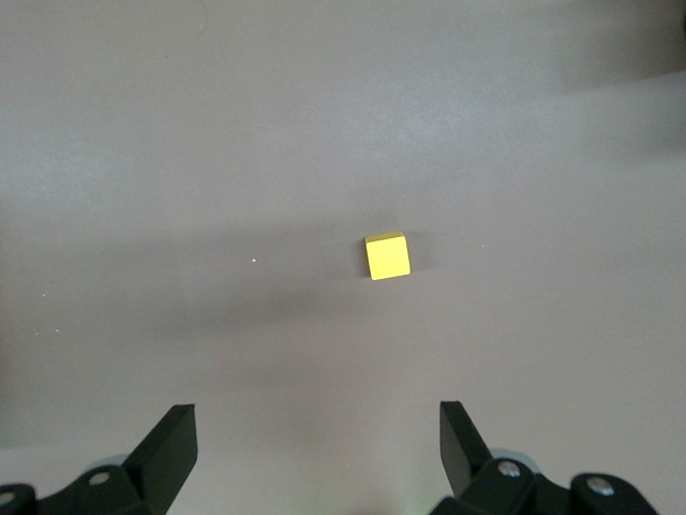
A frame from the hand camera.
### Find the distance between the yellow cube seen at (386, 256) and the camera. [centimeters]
54.1 cm

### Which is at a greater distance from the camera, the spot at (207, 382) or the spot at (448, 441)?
The spot at (207, 382)

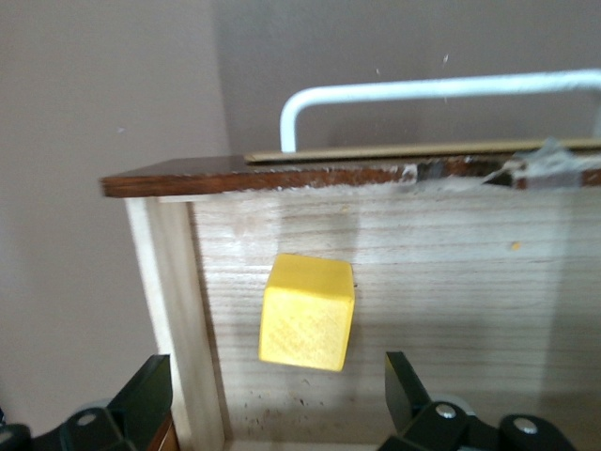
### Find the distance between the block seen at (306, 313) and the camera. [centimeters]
20.8 cm

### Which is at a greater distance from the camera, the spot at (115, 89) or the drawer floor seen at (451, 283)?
The spot at (115, 89)

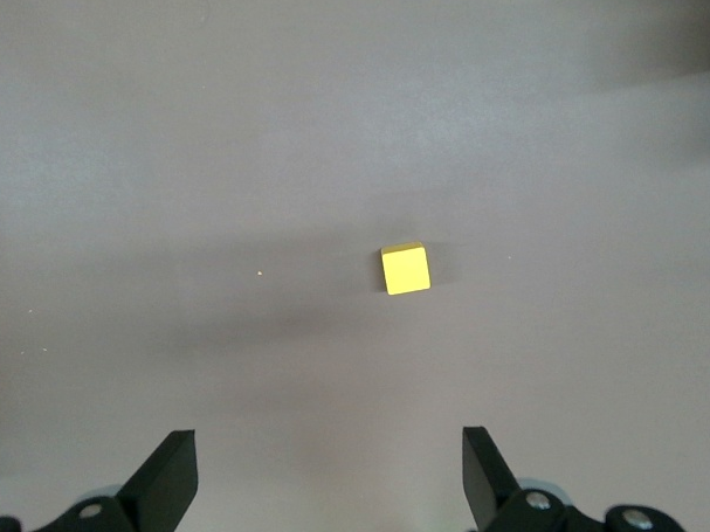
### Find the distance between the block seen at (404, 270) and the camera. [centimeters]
54.1 cm

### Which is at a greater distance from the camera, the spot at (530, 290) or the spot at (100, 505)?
The spot at (530, 290)

